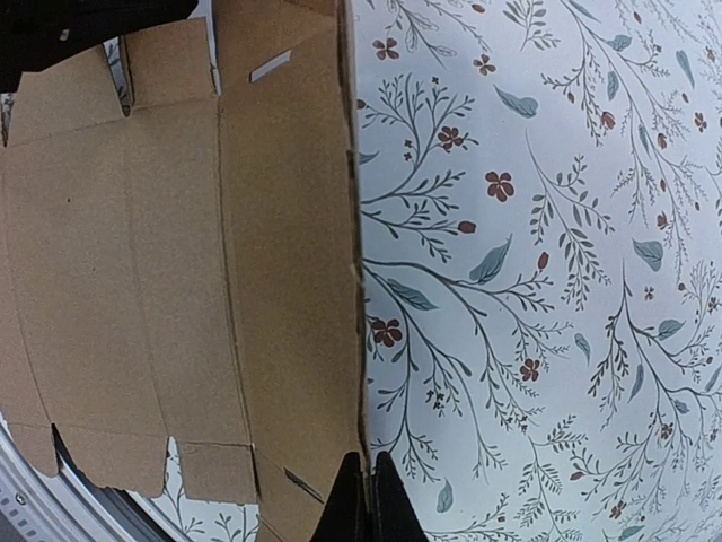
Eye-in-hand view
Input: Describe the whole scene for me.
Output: A creased brown cardboard piece with flaps and slots fills much of the left side, over a pale surface printed with leafy branches and small reddish flowers. Dark gripper tips reach in at the bottom centre, close to the edge of the cardboard. Another dark object shows at the top left, and a pale strip with dark parts runs along the bottom left.
Input: For this image, determine the depth of the sheet at column 170, row 283. Give it in cm. Round it. Don't use digits.
Output: Seventeen centimetres
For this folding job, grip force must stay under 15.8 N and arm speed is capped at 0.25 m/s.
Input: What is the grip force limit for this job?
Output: The grip force must stay under 15.8 N.
Input: What distance separates the surface at column 123, row 315 from the camera? Give it in cm. Round it. Don't use digits.
Output: Seventeen centimetres
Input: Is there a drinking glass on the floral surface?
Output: No, there isn't.
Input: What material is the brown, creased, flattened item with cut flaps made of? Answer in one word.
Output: Cardboard
